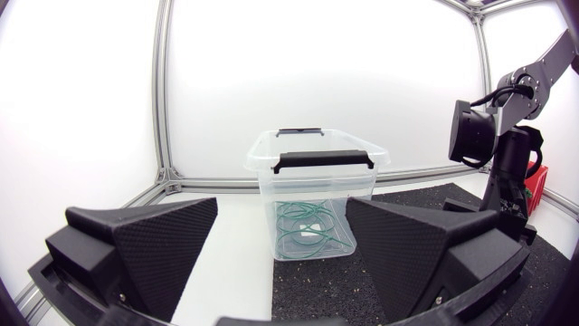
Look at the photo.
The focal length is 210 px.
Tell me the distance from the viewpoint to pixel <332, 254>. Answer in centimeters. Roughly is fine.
29 centimetres
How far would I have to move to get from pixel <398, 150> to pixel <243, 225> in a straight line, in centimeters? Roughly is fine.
56 centimetres
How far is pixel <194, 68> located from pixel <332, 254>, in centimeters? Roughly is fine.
63 centimetres
